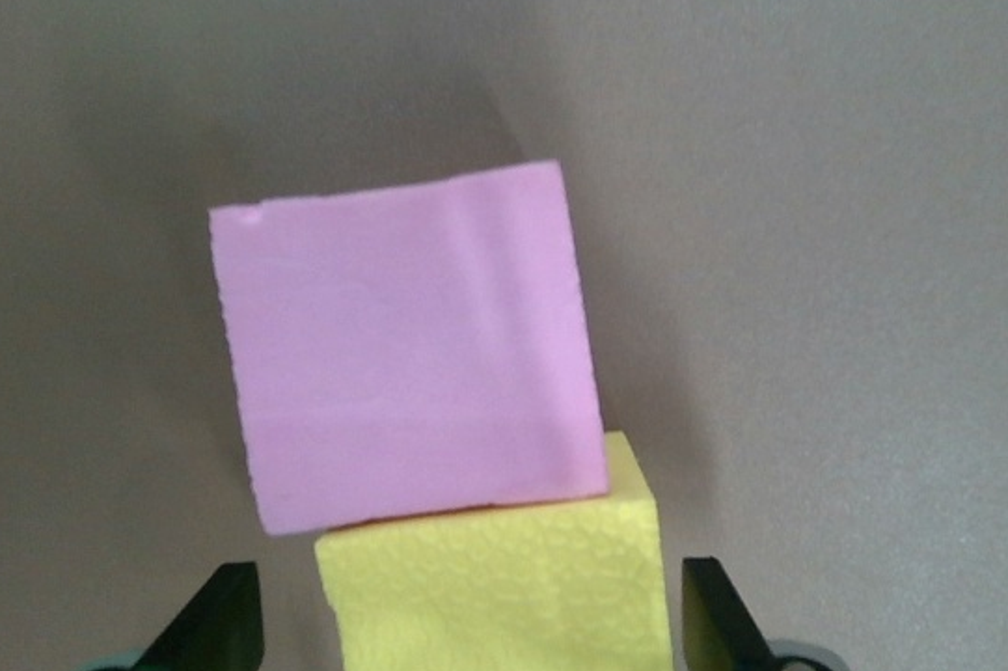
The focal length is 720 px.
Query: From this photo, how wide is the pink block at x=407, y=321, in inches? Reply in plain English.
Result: Best guess: 2.4 inches.
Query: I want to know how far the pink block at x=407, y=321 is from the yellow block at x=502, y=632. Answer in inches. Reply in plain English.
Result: About 2.2 inches, straight-line.
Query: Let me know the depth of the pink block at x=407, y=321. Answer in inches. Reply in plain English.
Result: 5.0 inches or so.
